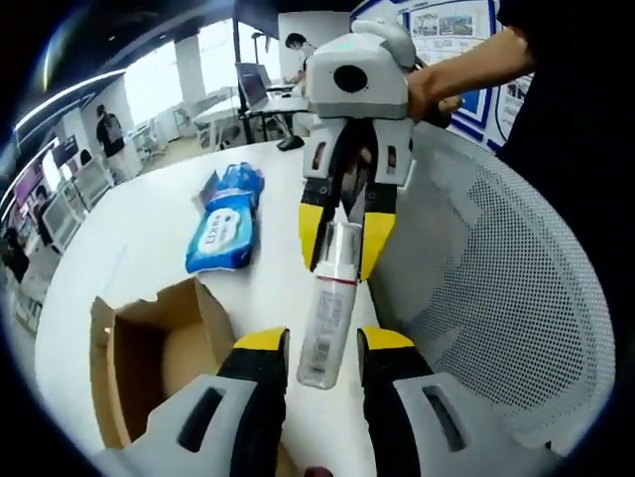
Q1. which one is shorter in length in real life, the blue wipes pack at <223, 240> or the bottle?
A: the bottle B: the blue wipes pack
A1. A

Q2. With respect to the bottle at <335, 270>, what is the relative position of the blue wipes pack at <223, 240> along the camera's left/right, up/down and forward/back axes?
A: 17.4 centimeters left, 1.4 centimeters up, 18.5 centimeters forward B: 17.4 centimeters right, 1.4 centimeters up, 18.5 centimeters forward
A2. A

